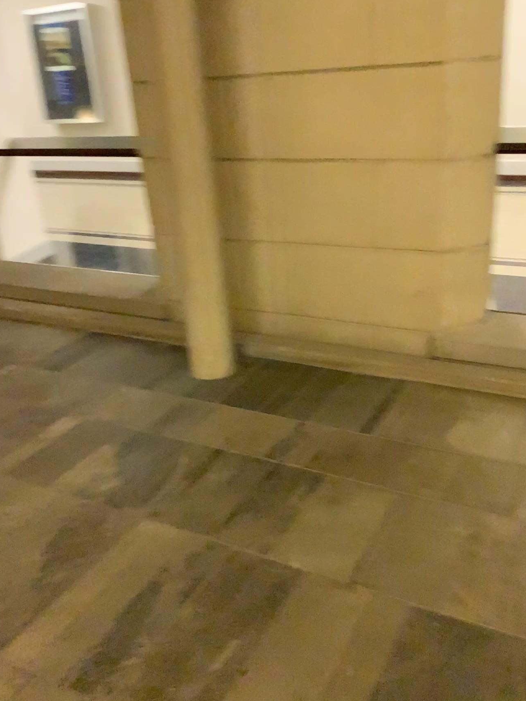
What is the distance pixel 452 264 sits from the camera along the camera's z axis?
9.68 ft

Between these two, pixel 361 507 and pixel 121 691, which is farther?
pixel 361 507

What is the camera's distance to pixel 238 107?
3.16 meters

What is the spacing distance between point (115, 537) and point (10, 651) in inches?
18.2

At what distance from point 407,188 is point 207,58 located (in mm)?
1166

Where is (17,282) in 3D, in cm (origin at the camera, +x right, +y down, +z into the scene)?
(-169, -47, 451)

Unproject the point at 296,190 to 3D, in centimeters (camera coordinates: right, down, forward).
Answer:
(16, -78, 319)

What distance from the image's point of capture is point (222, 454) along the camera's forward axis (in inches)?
99.4

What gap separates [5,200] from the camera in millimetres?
4706

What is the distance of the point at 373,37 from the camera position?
107 inches

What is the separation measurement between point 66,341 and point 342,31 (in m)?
2.18

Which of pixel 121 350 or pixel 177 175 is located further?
pixel 121 350

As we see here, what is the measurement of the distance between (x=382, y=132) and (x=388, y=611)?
200cm

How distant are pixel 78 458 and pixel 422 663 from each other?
1.51 meters

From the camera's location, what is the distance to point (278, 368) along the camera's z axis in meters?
3.18

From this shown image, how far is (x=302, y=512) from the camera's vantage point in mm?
2163

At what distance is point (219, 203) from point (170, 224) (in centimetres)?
40

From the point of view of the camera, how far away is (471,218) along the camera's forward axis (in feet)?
9.36

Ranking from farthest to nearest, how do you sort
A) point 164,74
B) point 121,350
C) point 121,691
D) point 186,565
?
point 121,350, point 164,74, point 186,565, point 121,691

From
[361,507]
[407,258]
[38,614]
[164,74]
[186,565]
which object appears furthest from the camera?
[407,258]

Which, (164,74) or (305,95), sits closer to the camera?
(164,74)

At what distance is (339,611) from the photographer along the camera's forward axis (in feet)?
5.80

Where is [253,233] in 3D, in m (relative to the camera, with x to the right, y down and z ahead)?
(-0.05, -0.61, 3.41)
